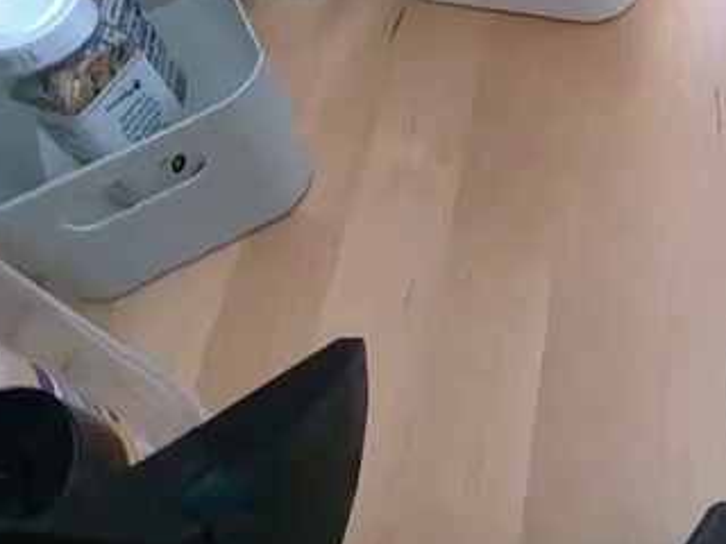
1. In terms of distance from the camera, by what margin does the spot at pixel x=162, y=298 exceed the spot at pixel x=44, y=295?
about 9.5 cm
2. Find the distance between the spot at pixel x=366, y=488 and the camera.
about 27.8 cm
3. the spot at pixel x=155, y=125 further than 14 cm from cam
yes
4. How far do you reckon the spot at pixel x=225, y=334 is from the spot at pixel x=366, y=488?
about 9.4 cm
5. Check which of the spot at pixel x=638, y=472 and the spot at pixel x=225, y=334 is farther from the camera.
the spot at pixel x=225, y=334
